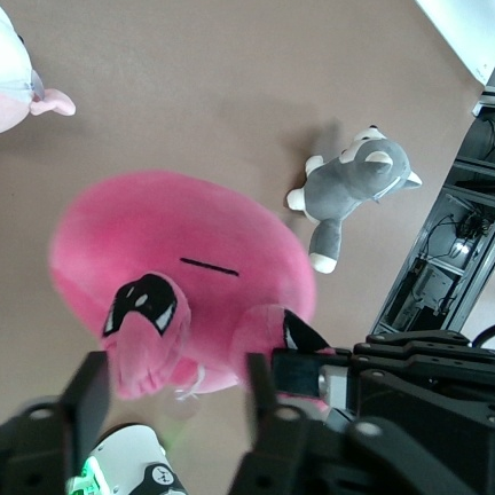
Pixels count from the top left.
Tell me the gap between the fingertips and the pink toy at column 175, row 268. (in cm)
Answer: The gap is 10.8 cm.
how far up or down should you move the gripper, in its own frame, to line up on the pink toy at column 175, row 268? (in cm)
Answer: The gripper should go 2.7 cm up.
